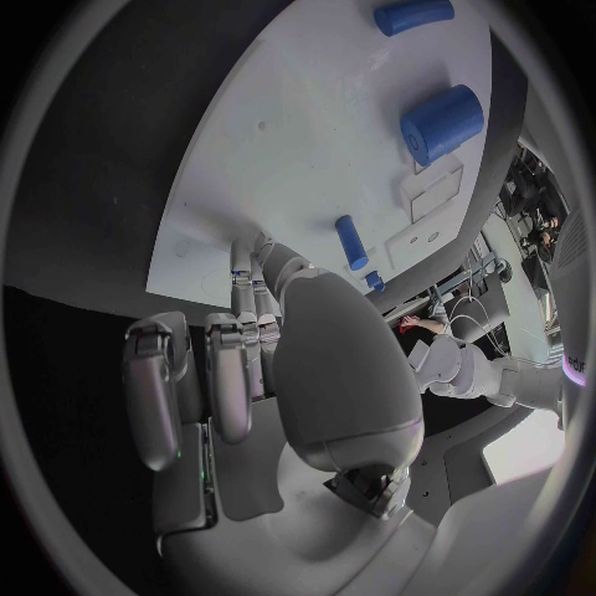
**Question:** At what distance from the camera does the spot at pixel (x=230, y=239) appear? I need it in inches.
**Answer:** 4.7 inches from the camera.

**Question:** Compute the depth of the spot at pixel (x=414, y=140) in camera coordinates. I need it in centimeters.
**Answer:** Roughly 7.6 centimeters from the viewpoint.

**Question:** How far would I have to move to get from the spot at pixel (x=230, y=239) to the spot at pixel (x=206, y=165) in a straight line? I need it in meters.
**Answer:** Close to 0.051 meters.

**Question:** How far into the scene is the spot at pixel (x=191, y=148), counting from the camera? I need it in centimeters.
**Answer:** Its depth is about 6.4 centimeters.

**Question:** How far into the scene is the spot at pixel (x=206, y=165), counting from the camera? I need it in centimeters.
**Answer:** Somewhere near 7.1 centimeters.

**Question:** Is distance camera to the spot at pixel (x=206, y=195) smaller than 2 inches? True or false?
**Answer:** False

